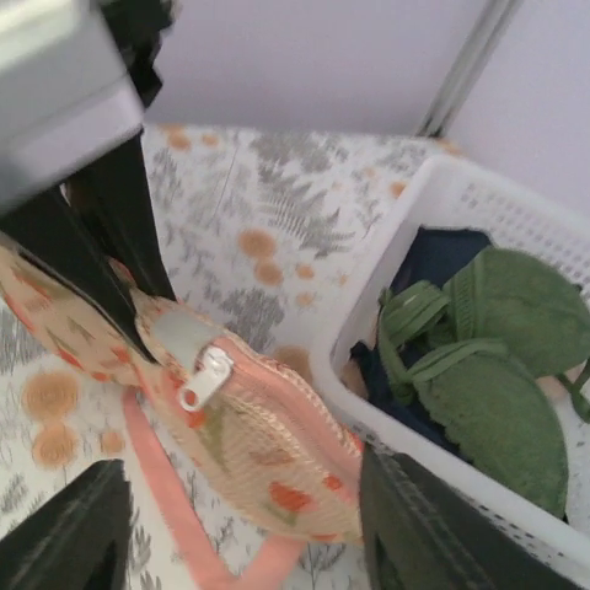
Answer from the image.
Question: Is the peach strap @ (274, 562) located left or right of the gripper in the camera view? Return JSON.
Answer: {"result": "right"}

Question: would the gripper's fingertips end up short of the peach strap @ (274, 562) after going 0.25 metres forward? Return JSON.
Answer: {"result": false}

